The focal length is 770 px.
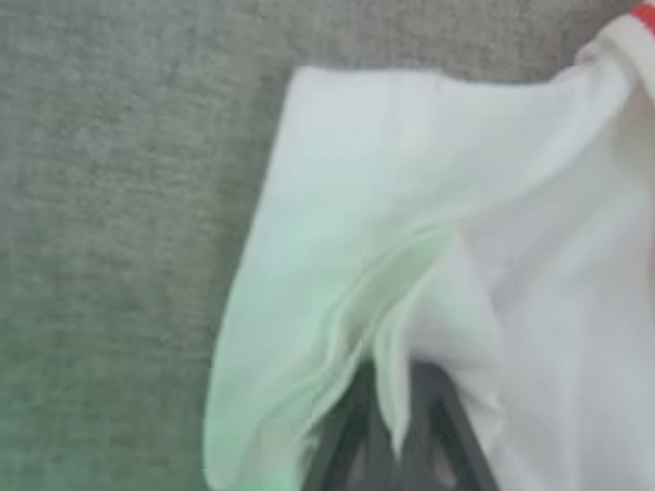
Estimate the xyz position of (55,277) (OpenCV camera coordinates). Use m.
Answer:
(-0.031, 0.004, 0.091)

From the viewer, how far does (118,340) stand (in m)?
0.092

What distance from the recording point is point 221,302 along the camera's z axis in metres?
0.096

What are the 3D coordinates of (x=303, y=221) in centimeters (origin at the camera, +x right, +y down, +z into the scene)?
(-0.3, -0.3, 9.6)

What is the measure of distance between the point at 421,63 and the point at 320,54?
14 millimetres

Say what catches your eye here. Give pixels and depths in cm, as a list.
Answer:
- bunched white sleeve (507, 343): 10.2 cm

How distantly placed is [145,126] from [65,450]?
3.9cm

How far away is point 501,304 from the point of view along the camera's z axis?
0.103 m

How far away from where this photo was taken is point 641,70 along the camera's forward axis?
0.105 metres

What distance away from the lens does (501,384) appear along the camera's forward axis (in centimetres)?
10.0

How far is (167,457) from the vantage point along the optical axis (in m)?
0.091

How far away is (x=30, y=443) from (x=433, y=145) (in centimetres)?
5.9

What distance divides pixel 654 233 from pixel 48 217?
82 mm

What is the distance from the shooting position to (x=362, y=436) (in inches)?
3.44

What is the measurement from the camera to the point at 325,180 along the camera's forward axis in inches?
3.82
